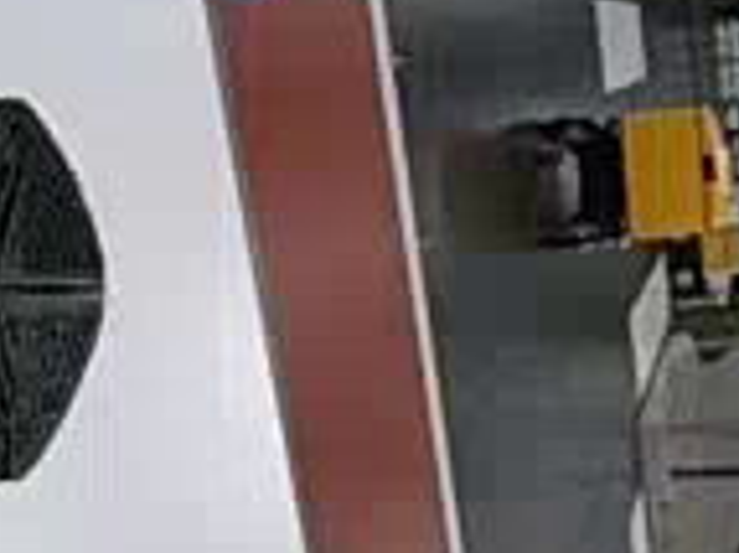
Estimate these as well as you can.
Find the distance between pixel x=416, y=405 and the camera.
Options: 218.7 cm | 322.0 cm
322.0 cm
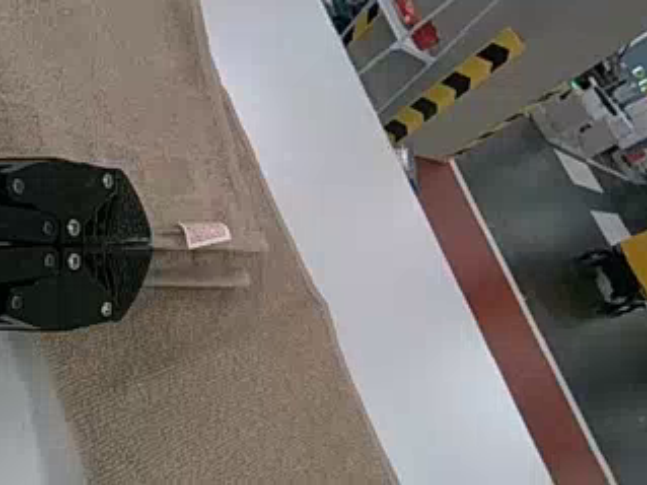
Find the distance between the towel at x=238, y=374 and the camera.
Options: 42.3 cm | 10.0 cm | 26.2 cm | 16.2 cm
26.2 cm
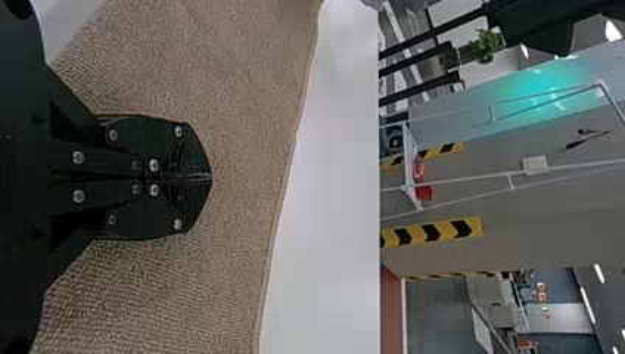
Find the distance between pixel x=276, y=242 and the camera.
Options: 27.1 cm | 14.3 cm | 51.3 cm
27.1 cm
